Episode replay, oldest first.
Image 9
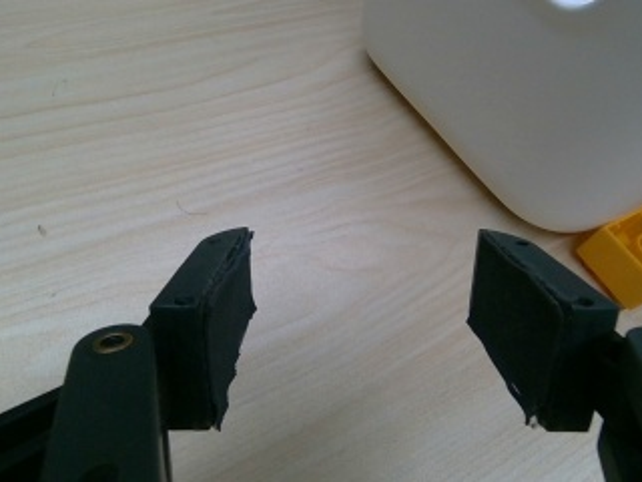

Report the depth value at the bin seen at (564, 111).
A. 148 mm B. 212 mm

A

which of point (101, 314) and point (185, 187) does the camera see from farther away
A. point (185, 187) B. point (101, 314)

A

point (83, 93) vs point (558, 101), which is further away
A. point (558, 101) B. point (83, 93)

B

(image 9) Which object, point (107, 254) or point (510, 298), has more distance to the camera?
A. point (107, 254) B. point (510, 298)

A

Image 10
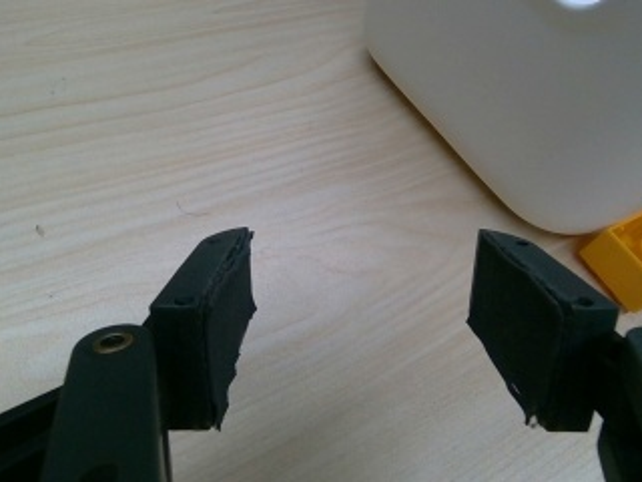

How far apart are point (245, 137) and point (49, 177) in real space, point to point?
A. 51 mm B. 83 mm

B

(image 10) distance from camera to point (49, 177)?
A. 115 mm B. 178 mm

B

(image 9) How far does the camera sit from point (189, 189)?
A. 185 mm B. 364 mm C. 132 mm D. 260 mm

A

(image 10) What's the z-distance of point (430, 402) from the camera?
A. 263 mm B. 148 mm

B

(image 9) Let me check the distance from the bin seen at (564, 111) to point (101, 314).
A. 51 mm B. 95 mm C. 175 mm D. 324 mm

C

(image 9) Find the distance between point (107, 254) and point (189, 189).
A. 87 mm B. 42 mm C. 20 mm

B

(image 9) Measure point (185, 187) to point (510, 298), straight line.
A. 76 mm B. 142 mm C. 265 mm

B

